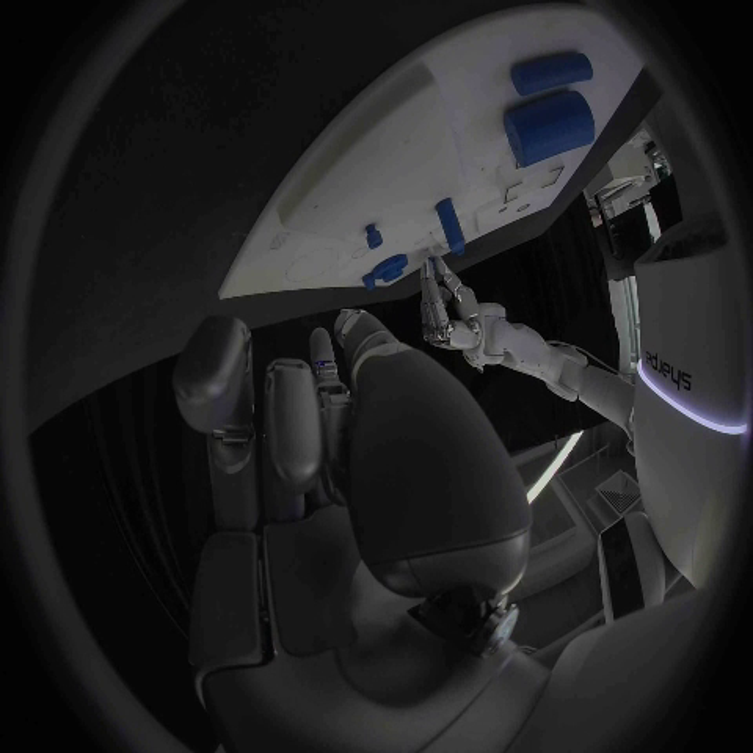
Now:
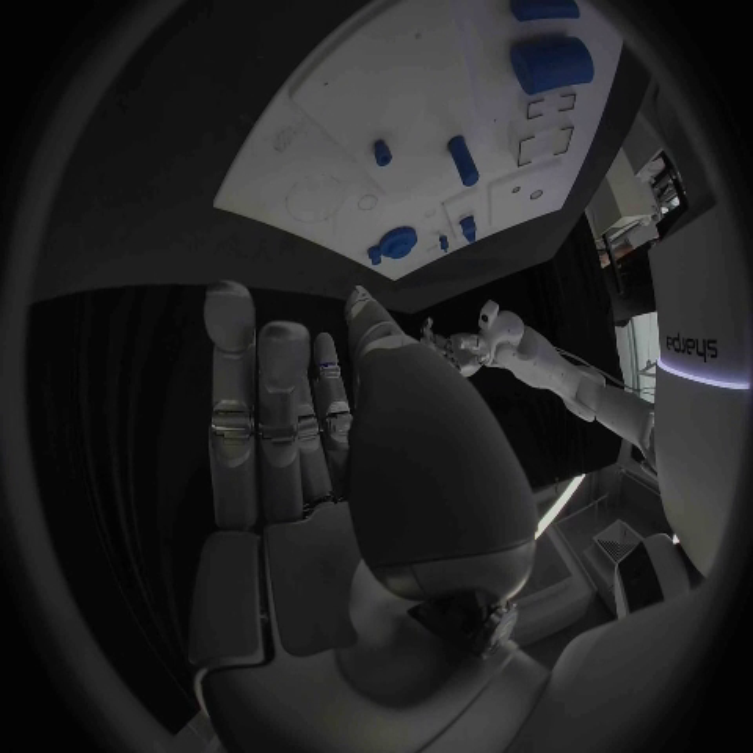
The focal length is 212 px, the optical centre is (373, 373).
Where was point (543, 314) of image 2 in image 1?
[536, 278]
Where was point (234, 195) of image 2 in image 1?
[236, 285]
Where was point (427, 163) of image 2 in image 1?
[415, 221]
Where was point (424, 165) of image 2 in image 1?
[412, 223]
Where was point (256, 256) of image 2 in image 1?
[260, 310]
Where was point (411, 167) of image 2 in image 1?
[400, 227]
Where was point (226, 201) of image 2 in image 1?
[230, 292]
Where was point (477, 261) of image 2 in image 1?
[466, 253]
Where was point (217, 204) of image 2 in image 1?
[222, 296]
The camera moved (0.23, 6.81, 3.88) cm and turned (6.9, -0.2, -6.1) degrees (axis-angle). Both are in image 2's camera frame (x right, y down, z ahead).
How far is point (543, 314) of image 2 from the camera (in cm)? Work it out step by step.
Match in image 1: (536, 278)
Lens distortion: too large to triangulate
Estimated depth: about 121.8 cm
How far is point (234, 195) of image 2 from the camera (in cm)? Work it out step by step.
Match in image 1: (236, 285)
Lens distortion: too large to triangulate
Estimated depth: about 13.7 cm
